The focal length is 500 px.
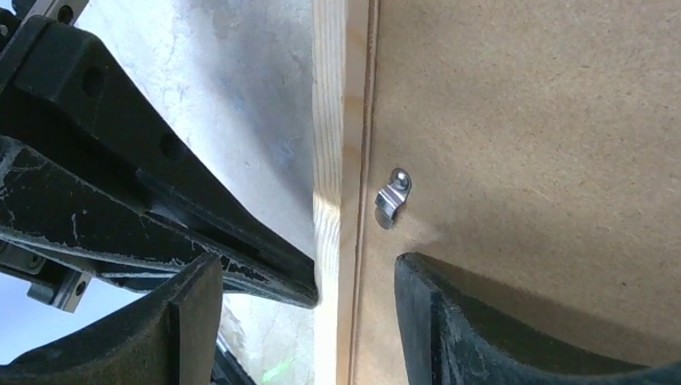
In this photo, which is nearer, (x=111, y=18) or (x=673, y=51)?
(x=673, y=51)

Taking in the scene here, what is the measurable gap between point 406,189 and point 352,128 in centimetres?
2.2

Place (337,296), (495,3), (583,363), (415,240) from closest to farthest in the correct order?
(583,363) < (495,3) < (415,240) < (337,296)

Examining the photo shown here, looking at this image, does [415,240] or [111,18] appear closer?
[415,240]

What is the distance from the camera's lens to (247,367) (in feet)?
1.299

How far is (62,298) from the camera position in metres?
0.178

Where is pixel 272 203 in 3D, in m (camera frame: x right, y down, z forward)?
(-0.033, 0.006, 0.239)

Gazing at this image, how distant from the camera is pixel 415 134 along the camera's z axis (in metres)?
0.125

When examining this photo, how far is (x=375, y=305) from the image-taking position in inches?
6.74

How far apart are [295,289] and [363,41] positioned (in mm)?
95

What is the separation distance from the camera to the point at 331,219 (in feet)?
0.526

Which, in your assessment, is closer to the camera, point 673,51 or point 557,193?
point 673,51

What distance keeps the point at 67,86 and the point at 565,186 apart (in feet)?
0.378

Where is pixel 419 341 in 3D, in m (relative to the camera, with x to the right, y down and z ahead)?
(0.018, 0.034, 0.114)

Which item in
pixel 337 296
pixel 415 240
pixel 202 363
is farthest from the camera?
pixel 337 296

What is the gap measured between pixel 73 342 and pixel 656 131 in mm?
100

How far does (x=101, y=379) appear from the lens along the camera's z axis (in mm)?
61

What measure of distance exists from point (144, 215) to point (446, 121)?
93mm

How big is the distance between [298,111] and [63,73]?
0.285 feet

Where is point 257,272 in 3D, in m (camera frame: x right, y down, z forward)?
(-0.029, 0.028, 0.172)

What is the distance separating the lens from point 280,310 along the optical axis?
28.6cm

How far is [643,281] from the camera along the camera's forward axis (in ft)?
0.302

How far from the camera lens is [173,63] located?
27.7 centimetres
